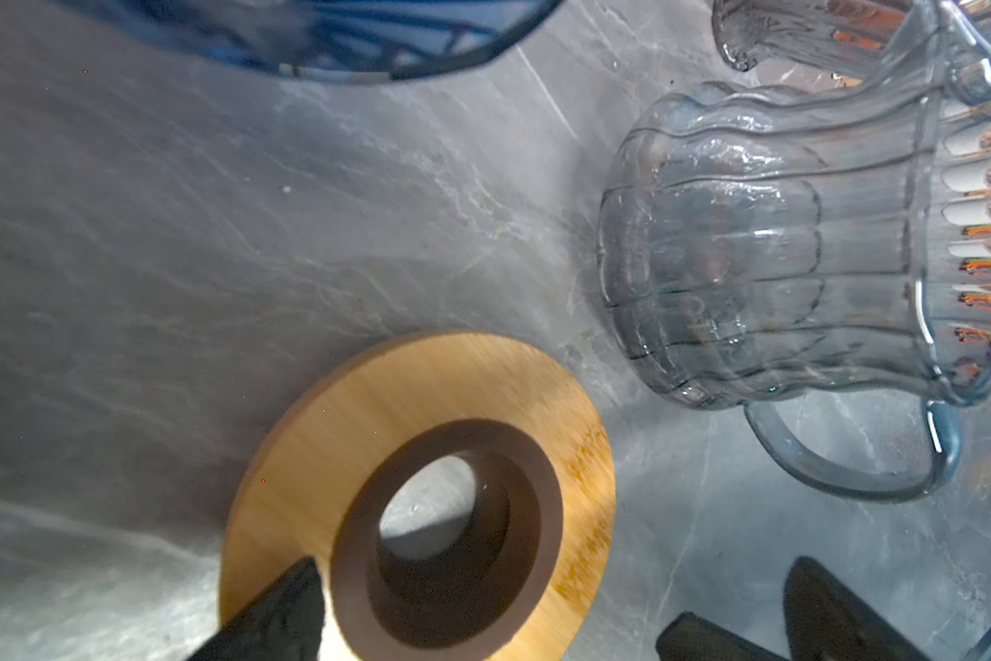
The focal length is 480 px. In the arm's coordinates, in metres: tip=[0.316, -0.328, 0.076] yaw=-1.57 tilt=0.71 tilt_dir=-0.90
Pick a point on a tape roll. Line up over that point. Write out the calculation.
Tape roll: at (448, 632)
Going straight down, the gripper lands at: (438, 485)
Error right in the image ≈ -0.007 m (measured in the arm's xy plane; from this camera angle, the point appears right of the landing spot)
Error up in the image ≈ -0.027 m
Image right, in the arm's axes = (cos(yaw), sin(yaw)) = (cos(-1.57), sin(-1.57)) = (0.001, -1.000)
Image up, in the arm's axes = (-sin(yaw), cos(yaw)) = (1.000, 0.001)
Move = error right × image right + error up × image up = -0.007 × (0.001, -1.000) + (-0.027) × (1.000, 0.001) = (-0.027, 0.007) m
New position = tip + move = (0.316, -0.328) + (-0.027, 0.007) = (0.289, -0.321) m
Distance to move = √((-0.027)² + 0.007²) = 0.028 m
Lined up before the move (within 0.02 m)? 0.028 ≥ 0.02, so no
